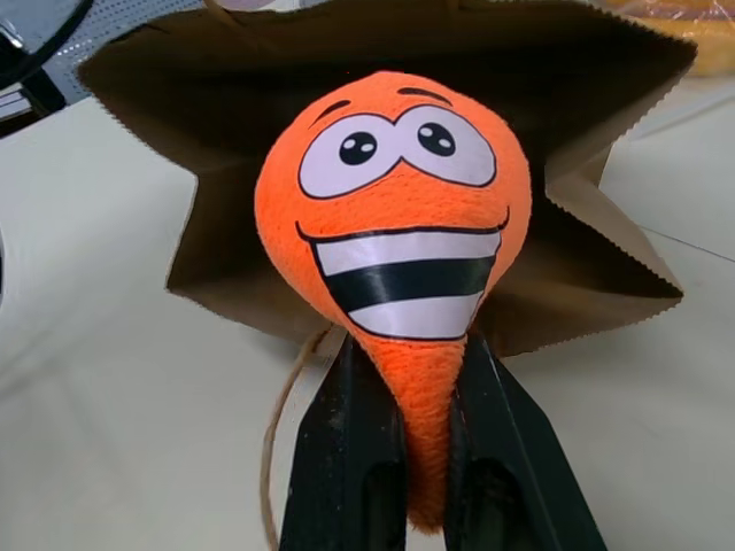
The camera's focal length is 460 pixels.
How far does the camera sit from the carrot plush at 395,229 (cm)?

7.5

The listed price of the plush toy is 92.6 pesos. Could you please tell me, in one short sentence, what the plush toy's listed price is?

The plush toy is listed at 92.6 pesos.

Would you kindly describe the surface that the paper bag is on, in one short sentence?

The bag is on a plain white surface.

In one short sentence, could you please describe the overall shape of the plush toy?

It is shaped like a teardrop, rounded at the top and narrowing towards the bottom.

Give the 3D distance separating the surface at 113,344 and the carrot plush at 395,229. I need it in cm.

26.0

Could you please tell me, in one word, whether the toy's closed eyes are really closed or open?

Open

